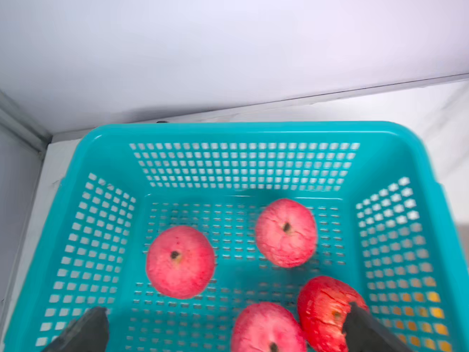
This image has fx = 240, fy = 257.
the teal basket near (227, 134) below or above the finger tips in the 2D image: above
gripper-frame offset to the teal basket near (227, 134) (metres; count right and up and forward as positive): [-0.003, 0.020, 0.184]
